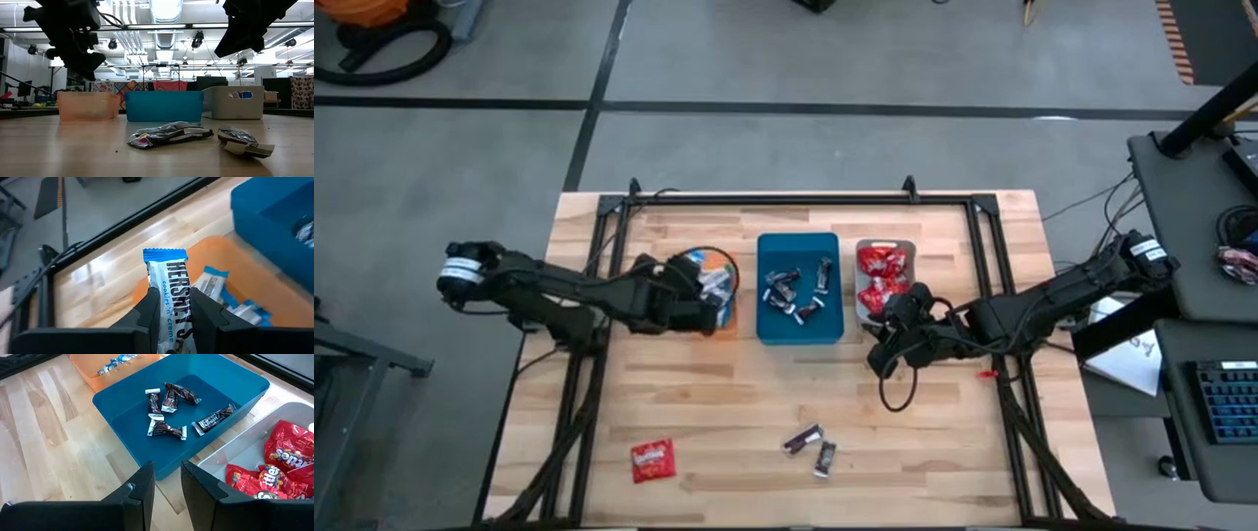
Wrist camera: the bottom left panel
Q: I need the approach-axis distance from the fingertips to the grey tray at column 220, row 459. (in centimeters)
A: Approximately 10.3 cm.
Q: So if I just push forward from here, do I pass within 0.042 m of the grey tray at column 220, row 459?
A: no
